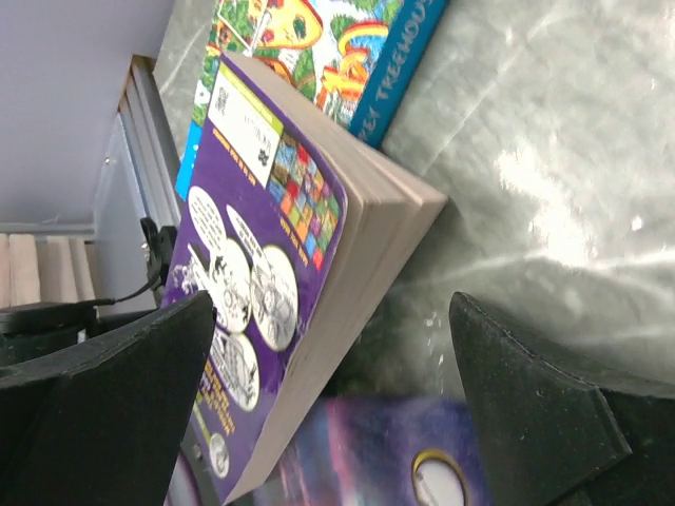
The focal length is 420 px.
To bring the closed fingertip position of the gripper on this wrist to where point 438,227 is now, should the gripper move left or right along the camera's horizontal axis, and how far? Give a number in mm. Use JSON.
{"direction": "right", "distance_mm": 42}

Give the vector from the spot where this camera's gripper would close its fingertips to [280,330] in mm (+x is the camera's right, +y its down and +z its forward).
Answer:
(-21, 14, 17)

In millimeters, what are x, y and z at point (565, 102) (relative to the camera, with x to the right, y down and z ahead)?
(69, -46, 128)

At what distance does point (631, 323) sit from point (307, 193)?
10.7cm

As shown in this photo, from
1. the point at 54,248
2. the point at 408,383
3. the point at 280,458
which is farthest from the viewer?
the point at 54,248

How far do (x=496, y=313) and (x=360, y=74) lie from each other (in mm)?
104

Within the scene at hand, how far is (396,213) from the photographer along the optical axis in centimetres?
13.6

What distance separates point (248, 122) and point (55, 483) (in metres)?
0.142

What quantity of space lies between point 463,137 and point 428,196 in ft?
0.099

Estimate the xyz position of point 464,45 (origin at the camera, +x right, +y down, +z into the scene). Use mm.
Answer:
(44, -76, 152)

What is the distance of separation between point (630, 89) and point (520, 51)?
3.7 cm

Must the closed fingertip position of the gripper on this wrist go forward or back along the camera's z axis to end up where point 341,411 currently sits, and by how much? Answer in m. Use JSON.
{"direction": "forward", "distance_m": 0.038}

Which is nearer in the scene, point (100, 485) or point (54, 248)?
point (100, 485)

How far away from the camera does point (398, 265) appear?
15.6 cm

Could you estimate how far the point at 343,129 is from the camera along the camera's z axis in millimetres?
170

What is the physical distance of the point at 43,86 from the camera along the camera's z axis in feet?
1.361

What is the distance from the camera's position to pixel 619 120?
0.117 meters

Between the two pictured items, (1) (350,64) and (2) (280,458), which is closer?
(1) (350,64)

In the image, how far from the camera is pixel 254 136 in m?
0.173

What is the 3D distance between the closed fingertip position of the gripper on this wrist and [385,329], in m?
0.049

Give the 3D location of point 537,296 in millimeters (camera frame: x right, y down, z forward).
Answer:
(64, 15, 137)

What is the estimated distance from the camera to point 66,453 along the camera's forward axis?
0.072m

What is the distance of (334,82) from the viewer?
0.173 meters

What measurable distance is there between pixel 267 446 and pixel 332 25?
0.192 m

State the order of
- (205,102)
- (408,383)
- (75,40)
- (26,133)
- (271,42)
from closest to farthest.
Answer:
(408,383), (271,42), (205,102), (75,40), (26,133)

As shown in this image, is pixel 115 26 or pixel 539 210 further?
pixel 115 26

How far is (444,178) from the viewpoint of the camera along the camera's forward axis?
162mm
